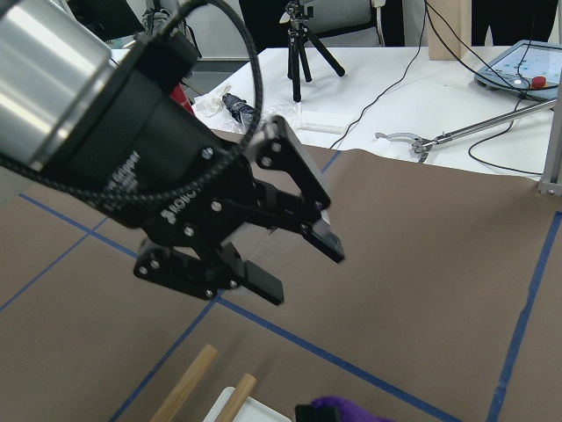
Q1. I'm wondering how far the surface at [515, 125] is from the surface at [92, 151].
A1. roughly 93.2 centimeters

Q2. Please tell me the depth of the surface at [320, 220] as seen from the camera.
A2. roughly 30.1 centimeters

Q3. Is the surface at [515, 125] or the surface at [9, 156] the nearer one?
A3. the surface at [9, 156]

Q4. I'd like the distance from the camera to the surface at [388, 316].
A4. roughly 54.1 centimeters

